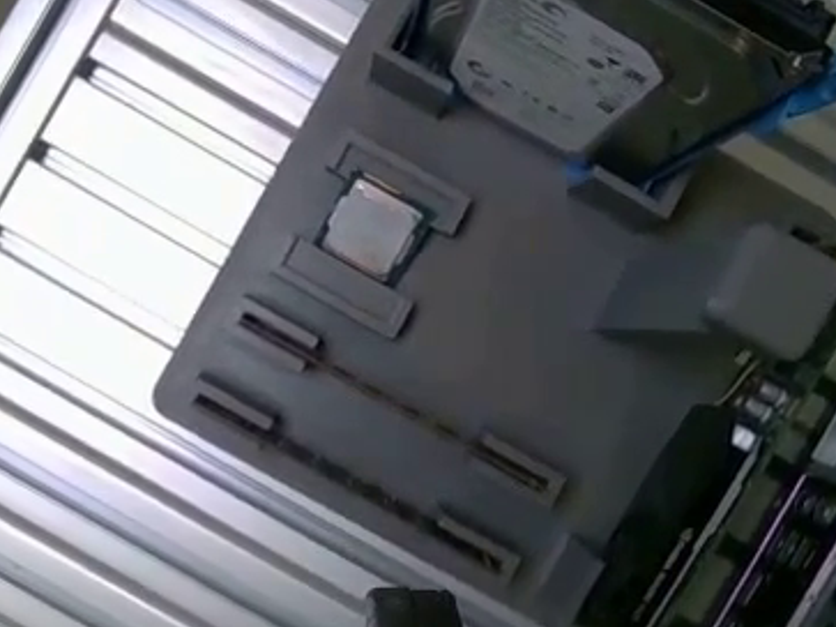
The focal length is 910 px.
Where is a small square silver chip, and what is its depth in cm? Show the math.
Position in the image: (369, 227)
Opposite edges: (336, 208), (407, 251)
Size in the image = sqrt((407 - 336)**2 + (251 - 208)**2) = 83 px
True size ~ 3.3 cm
Distance from the camera = focal length * true size / size in the image = 910 * 3.3 / 83 = 36.2 cm
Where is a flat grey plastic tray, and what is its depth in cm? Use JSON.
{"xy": [530, 353], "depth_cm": 36.9}
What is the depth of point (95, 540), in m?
0.375
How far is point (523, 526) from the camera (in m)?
0.370
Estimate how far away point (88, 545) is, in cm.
37.5
